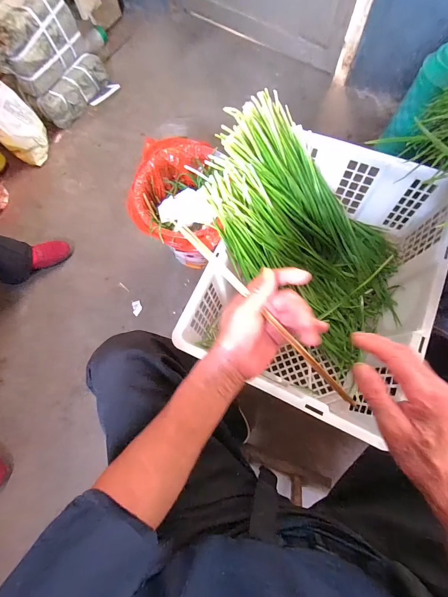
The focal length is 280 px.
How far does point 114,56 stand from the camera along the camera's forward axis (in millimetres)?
1174

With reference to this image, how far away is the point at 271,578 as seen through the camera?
0.25 meters

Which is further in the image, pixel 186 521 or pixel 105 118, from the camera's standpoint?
pixel 105 118

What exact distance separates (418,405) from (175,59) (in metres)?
1.39

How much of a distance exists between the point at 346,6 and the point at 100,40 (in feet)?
3.09

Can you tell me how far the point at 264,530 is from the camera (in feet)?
1.04

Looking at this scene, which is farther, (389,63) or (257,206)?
(389,63)

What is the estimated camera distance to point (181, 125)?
106.5cm

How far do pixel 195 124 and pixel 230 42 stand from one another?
0.46 meters

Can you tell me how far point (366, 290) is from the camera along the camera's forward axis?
1.906 ft

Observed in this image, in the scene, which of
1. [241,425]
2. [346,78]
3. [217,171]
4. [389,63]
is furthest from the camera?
[346,78]

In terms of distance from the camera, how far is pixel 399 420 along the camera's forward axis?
0.799 feet

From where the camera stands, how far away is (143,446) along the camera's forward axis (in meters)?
0.31

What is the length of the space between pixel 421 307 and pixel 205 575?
428 millimetres

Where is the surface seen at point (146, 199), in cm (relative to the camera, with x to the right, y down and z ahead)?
(-19.4, -25.0, 70.8)

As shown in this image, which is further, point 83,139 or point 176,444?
point 83,139

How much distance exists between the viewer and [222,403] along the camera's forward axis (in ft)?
1.03

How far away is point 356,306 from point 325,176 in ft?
0.90

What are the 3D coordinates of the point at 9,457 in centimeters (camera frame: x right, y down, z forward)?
(-55.9, 41.5, 73.5)

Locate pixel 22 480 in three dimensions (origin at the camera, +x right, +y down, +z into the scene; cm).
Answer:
(-53.2, 48.1, 74.5)

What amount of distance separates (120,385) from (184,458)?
12.0 cm

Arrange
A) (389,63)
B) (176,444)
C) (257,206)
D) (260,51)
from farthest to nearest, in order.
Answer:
1. (260,51)
2. (389,63)
3. (257,206)
4. (176,444)

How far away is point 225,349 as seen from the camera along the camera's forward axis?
0.976 feet
